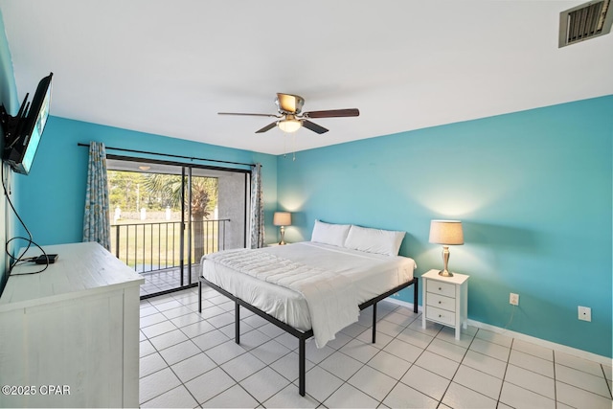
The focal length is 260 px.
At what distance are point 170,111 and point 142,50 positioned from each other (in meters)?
1.26

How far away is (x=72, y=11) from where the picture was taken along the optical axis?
56.1 inches

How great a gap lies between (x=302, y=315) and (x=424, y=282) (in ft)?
5.66

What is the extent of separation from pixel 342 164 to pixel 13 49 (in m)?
3.84

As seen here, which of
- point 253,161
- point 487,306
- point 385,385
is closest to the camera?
point 385,385

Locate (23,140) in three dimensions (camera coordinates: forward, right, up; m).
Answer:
(1.30, -1.43, 0.32)

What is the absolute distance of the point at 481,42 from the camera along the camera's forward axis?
167 centimetres

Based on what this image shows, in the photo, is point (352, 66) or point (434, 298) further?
point (434, 298)

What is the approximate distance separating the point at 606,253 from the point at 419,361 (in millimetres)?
2023

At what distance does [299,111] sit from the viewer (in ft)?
8.00

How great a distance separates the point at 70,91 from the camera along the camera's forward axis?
2.44 meters

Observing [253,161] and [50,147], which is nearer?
[50,147]

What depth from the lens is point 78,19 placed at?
4.90 ft

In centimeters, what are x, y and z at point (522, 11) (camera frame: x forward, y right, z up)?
(142, 119, 106)

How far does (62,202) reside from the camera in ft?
10.6

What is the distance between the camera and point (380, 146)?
4.02 metres

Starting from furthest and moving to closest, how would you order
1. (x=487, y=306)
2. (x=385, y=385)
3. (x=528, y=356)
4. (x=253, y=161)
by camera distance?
(x=253, y=161)
(x=487, y=306)
(x=528, y=356)
(x=385, y=385)

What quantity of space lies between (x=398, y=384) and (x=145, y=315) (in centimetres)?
307

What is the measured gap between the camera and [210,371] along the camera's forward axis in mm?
2250

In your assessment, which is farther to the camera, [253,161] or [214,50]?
[253,161]

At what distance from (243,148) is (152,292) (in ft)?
9.53

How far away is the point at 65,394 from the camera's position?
1084 millimetres

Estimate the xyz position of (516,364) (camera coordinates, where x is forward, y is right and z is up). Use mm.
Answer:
(2396, 1954, -1487)
